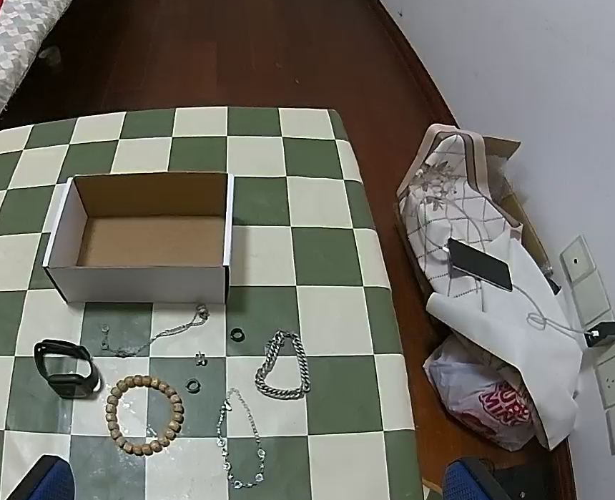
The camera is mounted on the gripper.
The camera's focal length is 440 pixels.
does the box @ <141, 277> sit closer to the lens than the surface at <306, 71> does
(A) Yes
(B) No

A

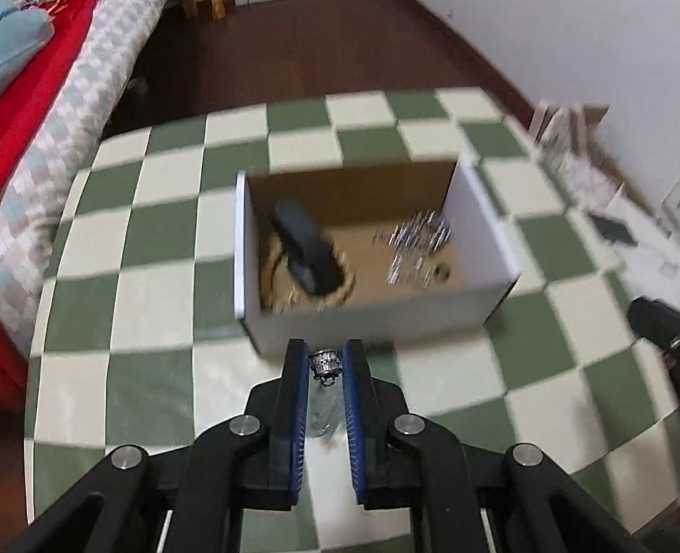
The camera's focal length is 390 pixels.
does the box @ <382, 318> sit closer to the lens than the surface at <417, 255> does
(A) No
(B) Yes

B

